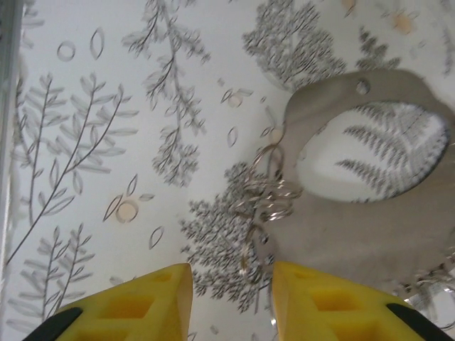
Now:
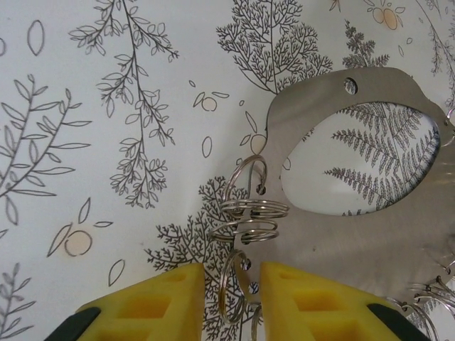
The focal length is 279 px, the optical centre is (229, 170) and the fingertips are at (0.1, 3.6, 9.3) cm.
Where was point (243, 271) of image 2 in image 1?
[261, 244]
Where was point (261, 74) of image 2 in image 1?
[280, 75]
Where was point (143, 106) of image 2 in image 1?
[180, 101]
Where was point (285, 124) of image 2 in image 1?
[301, 119]
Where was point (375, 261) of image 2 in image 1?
[381, 247]
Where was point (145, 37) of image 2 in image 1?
[182, 42]
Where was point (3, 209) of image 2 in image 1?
[71, 180]
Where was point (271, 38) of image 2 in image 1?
[289, 43]
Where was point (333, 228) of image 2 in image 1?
[342, 213]
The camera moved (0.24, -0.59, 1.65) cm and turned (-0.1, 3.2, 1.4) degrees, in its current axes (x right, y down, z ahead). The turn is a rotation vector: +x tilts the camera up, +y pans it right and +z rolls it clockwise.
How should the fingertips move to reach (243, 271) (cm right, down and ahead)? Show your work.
In image 1: (261, 244)
Lens distortion: small
Without the rotation = (261, 244) rotated by (0.1, -3.2, -1.4) degrees = (247, 243)
Parallax in y = 243 - 271 = -28 px
Pixels from centre = 243 - 170 = 73 px
Depth = (focal length * move down - pixels from centre * move ahead) / parallax = (279 * (-0.59) - 73 * 1.65) / (-28) = (-164.61 - 120.45) / (-28) = -285.06 / (-28) = 10.2 cm
Right of the camera = (x - centre x) * depth / focal length = (243 - 229) * 10.2 / 279 = 0.5 cm
Down from the camera = (y - centre y) * depth / focal length = (271 - 170) * 10.2 / 279 = 3.7 cm
From the fingertips = (right, down, depth) - fingertips = (0.5, 3.7, 10.2) - (0.1, 3.6, 9.3) = (0.4, 0.1, 0.9) cm
Between the fingers? maybe
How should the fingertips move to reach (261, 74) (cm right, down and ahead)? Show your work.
In image 1: (280, 75)
Lens distortion: small
Without the rotation = (280, 75) rotated by (0.1, -3.2, -1.4) degrees = (262, 74)
Parallax in x = 262 - 261 = 1 px, too small to triangulate
Depth ≈ 11.7 cm
Right of the camera = (x - centre x) * depth / focal length = (261 - 229) * 11.7 / 279 = 1.3 cm
Down from the camera = (y - centre y) * depth / focal length = (74 - 170) * 11.7 / 279 = -4.0 cm
From the fingertips = (right, down, depth) - fingertips = (1.3, -4.0, 11.7) - (0.1, 3.6, 9.3) = (1.2, -7.6, 2.4) cm
Between the fingers? no
